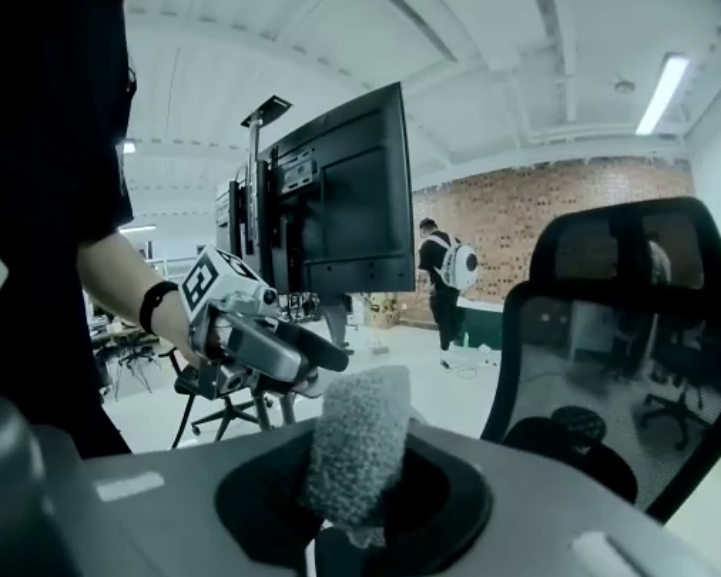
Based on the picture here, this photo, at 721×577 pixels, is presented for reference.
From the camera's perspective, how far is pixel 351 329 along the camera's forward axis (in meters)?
3.950

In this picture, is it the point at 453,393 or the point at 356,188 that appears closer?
the point at 356,188

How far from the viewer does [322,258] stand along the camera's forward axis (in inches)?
28.69

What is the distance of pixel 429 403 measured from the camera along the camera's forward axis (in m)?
1.581

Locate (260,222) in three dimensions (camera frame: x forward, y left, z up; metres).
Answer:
(0.704, 0.349, 0.233)

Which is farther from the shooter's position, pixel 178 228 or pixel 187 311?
pixel 178 228

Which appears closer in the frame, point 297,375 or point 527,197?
point 297,375

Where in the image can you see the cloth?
[356, 439]

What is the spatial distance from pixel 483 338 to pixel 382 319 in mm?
1825

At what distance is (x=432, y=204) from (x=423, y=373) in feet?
8.932

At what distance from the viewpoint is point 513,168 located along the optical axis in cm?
246.0

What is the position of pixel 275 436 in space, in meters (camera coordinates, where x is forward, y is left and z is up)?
(0.068, 0.033, -0.056)

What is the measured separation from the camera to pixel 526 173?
235.2cm

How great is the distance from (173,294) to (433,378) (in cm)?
223.0

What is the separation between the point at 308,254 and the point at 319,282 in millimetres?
122

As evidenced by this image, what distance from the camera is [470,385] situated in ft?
5.827

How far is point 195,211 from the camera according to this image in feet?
11.617

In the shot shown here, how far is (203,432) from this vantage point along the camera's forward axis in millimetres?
1188

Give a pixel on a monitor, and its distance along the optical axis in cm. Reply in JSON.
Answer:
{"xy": [338, 214], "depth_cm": 68.9}
